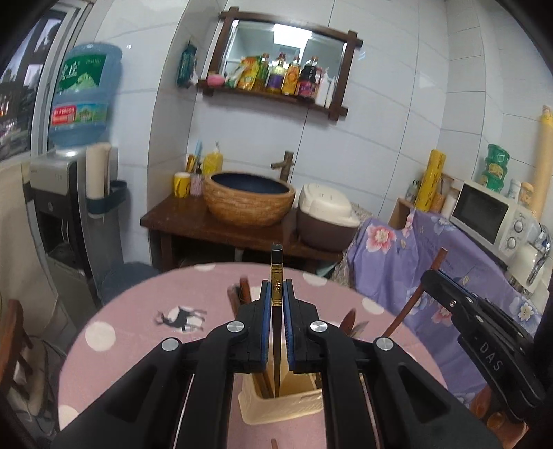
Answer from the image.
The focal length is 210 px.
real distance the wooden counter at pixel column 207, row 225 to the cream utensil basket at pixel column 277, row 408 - 677 mm
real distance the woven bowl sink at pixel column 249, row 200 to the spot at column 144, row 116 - 523 mm
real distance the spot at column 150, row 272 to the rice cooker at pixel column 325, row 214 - 769 mm
